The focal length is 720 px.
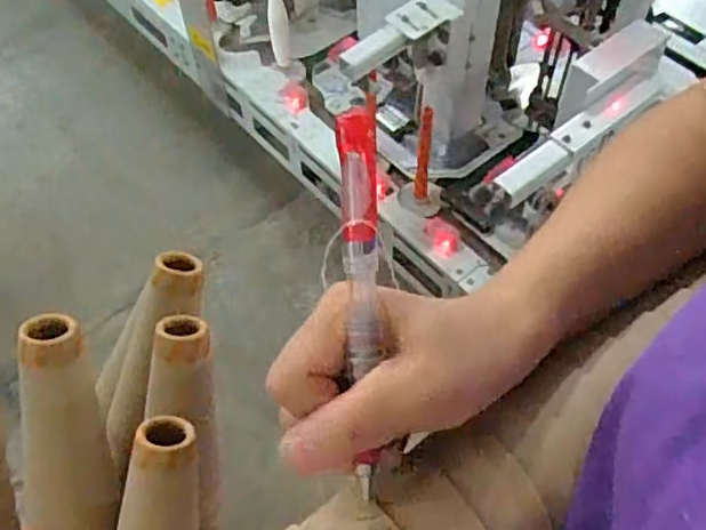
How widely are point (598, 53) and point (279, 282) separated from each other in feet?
2.82

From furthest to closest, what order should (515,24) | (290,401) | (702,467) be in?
(515,24)
(290,401)
(702,467)

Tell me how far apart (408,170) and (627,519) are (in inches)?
43.00

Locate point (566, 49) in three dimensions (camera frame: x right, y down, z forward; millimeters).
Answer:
(391, -395, 1317)

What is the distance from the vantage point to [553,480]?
0.954ft

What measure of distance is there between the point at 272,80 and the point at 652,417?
4.222 feet

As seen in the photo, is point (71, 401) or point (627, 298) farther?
point (71, 401)

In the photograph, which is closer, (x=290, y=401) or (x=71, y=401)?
(x=290, y=401)

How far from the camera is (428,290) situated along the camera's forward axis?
3.861 ft

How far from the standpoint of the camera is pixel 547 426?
0.30m

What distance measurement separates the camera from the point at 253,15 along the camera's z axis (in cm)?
152.2

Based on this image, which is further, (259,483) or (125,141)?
(125,141)

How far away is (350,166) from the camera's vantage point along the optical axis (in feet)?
0.88

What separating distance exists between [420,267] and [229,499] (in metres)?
0.56

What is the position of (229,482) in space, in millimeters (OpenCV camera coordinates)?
(-230, 403, 1330)

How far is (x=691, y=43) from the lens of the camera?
4.699ft

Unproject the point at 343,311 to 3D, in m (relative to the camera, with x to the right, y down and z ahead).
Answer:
(-0.004, 0.018, 0.274)

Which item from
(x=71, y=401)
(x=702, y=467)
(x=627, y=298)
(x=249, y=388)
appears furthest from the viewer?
(x=249, y=388)

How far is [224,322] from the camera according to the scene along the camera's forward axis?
5.267 feet

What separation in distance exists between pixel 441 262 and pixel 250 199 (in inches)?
24.01

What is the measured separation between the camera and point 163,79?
5.985 ft

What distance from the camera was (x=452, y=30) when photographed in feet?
3.64

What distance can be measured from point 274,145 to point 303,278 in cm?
30.9
